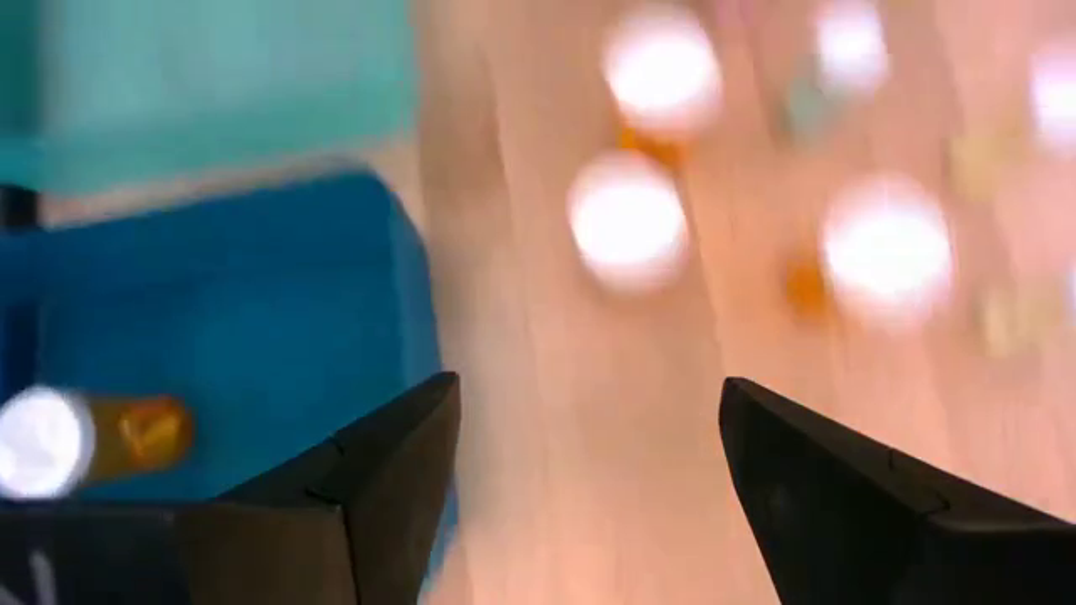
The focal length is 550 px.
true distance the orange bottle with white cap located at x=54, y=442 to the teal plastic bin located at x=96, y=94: 0.24 m
